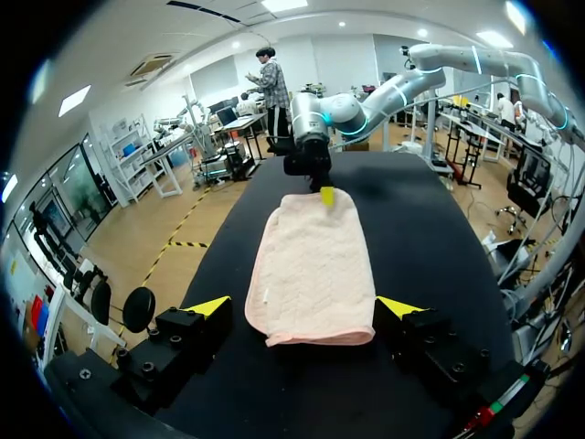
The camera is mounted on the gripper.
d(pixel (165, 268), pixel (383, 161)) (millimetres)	1812
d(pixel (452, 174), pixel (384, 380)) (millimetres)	2507
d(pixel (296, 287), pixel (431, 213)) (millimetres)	385
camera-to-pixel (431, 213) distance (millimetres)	418
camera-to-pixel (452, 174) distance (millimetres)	1777
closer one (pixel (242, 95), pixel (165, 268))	pixel (165, 268)
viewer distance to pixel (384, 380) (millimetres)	188
